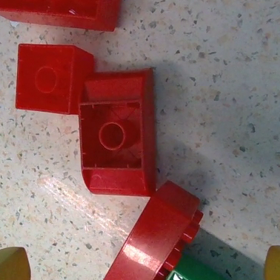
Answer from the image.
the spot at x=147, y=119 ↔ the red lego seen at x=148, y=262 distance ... 2.5 in.
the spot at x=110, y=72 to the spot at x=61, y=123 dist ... 1.7 in.
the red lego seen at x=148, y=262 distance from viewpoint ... 4.8 in.
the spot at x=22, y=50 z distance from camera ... 5.6 in.
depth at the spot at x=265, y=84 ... 5.2 in.
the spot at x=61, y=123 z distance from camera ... 6.5 in.
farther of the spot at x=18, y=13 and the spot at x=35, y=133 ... The spot at x=35, y=133.
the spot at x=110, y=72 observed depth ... 5.7 in.
